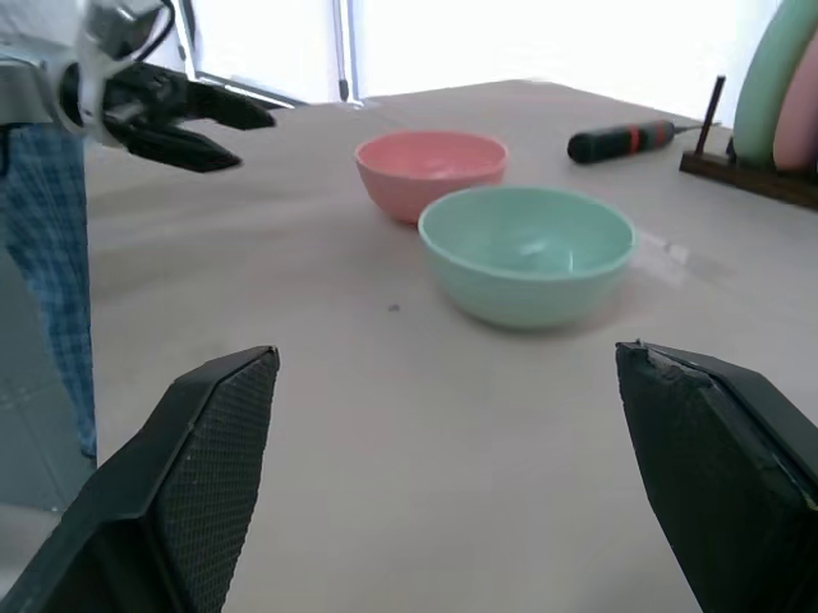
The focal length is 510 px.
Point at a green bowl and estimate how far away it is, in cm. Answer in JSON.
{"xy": [527, 258], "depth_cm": 36.0}
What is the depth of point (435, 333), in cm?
31.4
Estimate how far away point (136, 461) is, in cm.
6.2
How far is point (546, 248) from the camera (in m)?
0.36
